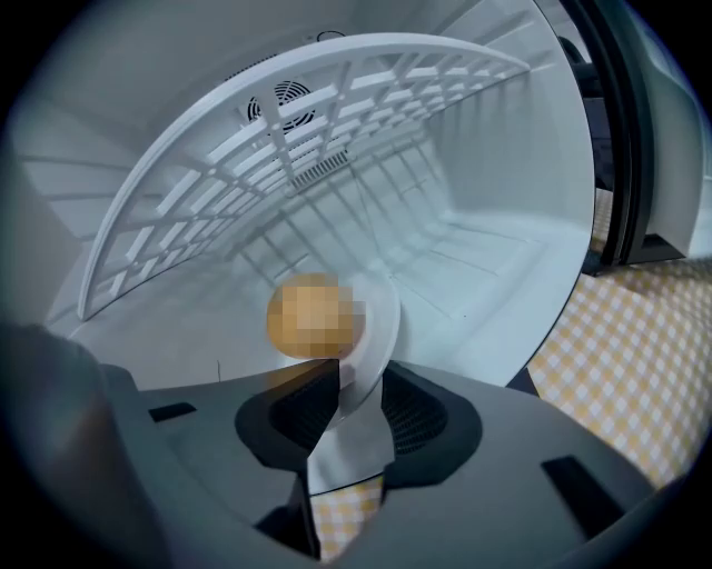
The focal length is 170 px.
The picture puts the point at (427,391) at a depth of 6.4 cm.
From the lens, the point at (474,251) is about 17.2 cm away.
Weighing the point at (481,320) against the point at (323,239) for camera distance, the nearer is the point at (481,320).
The distance of the point at (474,251) from the point at (481,320) is about 9.6 cm.
In this image, the depth of the point at (460,236) is roughly 20.6 cm.
The point at (460,236) lies at a distance from the point at (427,391) of about 21.2 cm.
Comparing the point at (358,170) with the point at (313,431), the object at greater depth is the point at (358,170).
Measured point to point, the point at (358,170) and the point at (323,239) are 10.4 cm apart.
